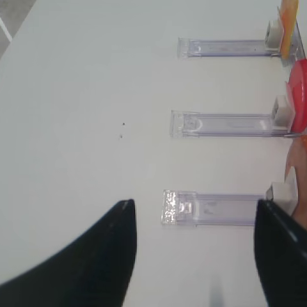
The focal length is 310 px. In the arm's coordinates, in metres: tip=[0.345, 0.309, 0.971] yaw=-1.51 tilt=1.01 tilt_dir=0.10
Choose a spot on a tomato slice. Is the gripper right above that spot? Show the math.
Tomato slice: pixel (301, 96)
Spot straight below the gripper: (209, 302)
Gap right in the image ≈ 0.107 m
Gap up in the image ≈ 0.184 m
Image right, in the arm's axes = (cos(yaw), sin(yaw)) = (cos(-1.51), sin(-1.51)) = (0.061, -0.998)
Image up, in the arm's axes = (-sin(yaw), cos(yaw)) = (0.998, 0.061)
Move = gap right · image right + gap up · image up = 0.107 · (0.061, -0.998) + 0.184 · (0.998, 0.061) = (0.190, -0.096) m
Target = tip + move = (0.345, 0.309) + (0.190, -0.096) = (0.535, 0.213) m
Distance to move = √(0.190² + (-0.096)²) = 0.213 m
Lined up (within 0.02 m)? 0.213 ≥ 0.02, so no
